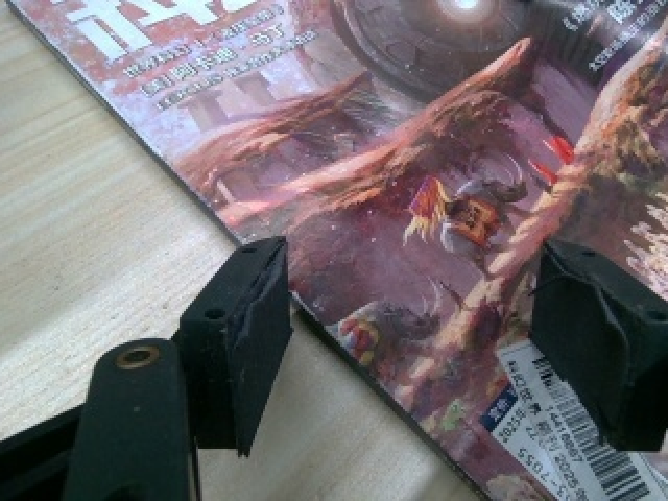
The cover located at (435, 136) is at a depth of 13.5cm.
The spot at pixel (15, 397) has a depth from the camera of 9.8cm.
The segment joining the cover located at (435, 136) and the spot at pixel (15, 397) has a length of 12.1cm.
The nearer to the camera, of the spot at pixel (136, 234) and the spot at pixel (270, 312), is the spot at pixel (270, 312).
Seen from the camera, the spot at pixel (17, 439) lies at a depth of 6.0cm.
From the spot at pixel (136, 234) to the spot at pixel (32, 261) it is 2.3cm.
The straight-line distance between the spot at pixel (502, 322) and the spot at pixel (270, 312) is 6.0cm.
